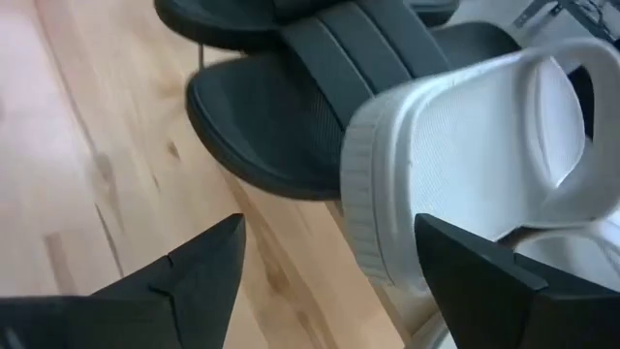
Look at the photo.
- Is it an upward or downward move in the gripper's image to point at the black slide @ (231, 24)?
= up
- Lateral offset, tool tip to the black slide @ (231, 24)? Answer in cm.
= left 5.7
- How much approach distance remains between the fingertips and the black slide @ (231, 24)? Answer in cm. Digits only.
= 10.8
